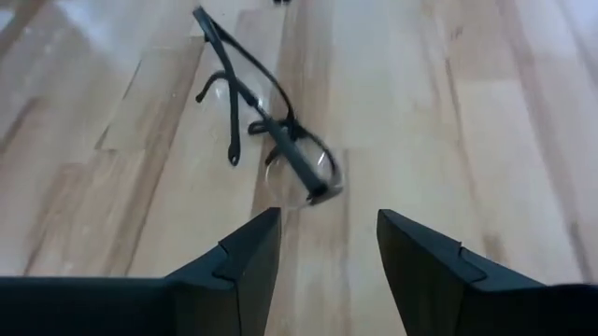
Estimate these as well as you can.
Question: What depth does the camera see pixel (391, 319) at?
Answer: around 6.1 inches

Question: What depth does the camera see pixel (294, 142) at?
Answer: around 8.2 inches

Question: What depth does the camera see pixel (357, 296) at?
Answer: around 6.3 inches

Question: What depth does the camera see pixel (321, 192) at?
Answer: around 7.5 inches

Question: What depth does the camera see pixel (5, 243) at?
Answer: around 7.9 inches

